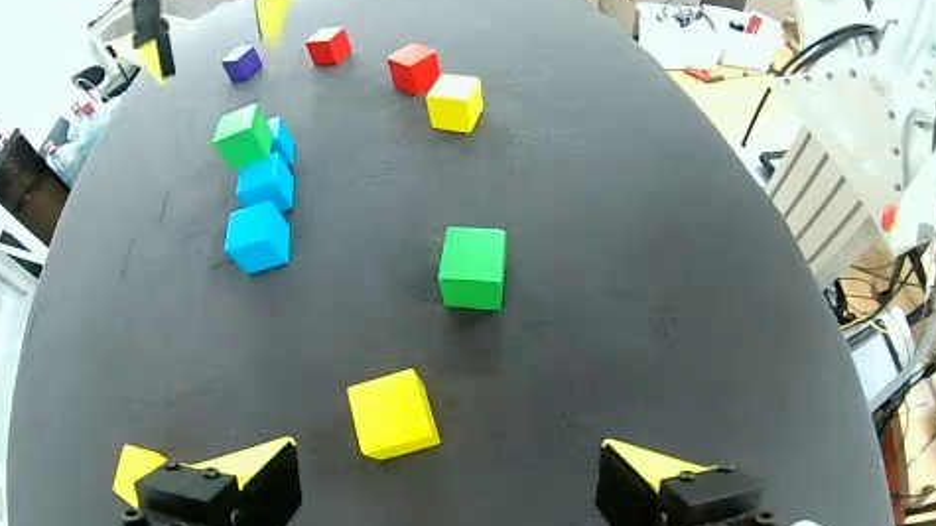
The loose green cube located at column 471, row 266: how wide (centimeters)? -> Looks like 3.1 cm.
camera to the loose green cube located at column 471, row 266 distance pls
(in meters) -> I'd say 0.193 m.
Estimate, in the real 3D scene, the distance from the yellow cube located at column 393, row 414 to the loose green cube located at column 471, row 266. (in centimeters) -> approx 7.6 cm
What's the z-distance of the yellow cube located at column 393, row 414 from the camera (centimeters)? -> About 16.5 cm from the camera.
